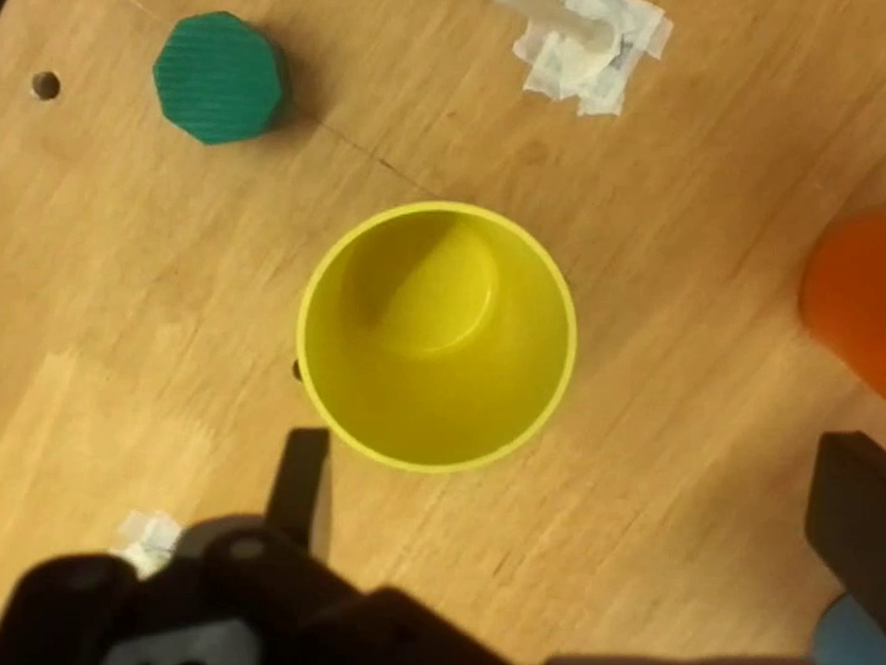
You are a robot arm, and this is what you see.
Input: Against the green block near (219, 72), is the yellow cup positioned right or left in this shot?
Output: Right
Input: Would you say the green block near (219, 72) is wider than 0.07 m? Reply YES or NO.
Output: NO
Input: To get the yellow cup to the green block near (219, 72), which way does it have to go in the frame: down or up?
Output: Up
